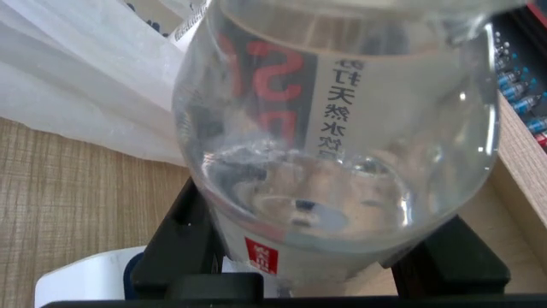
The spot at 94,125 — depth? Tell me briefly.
The depth at the spot at 94,125 is 192 mm.
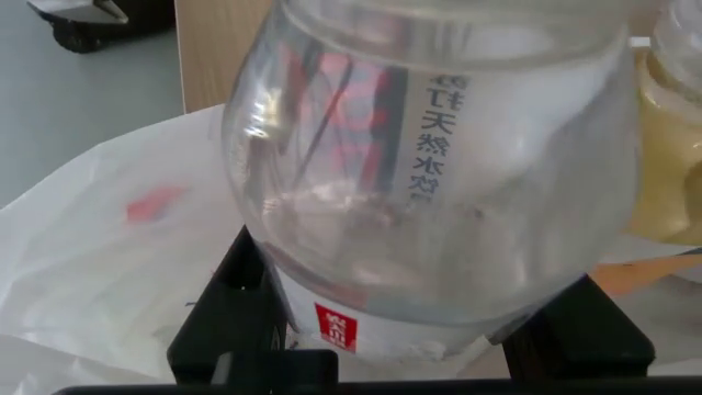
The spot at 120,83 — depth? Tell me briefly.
The depth at the spot at 120,83 is 1147 mm.
